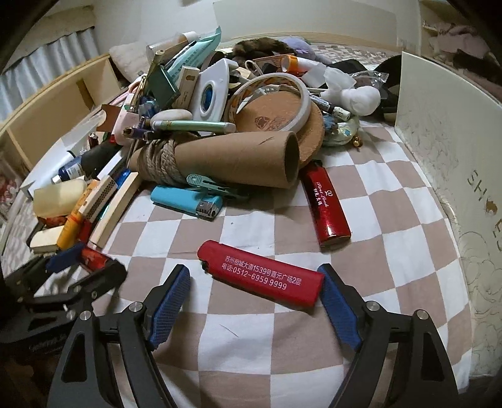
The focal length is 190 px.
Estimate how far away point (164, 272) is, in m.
0.122
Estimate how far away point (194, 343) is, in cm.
8.8
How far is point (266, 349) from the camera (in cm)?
8.2
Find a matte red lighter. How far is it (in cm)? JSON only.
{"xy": [262, 278], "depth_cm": 9.9}
